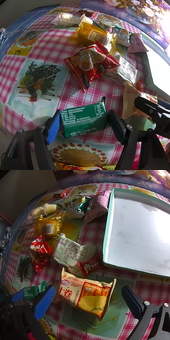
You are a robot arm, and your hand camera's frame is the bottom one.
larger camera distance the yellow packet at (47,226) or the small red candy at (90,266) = the yellow packet
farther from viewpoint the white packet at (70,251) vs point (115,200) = point (115,200)
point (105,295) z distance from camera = 0.090 m
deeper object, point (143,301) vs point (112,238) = point (112,238)
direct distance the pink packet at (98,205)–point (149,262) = 0.146 m
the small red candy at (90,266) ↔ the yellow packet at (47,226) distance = 0.131 m
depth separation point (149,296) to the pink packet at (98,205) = 0.045 m
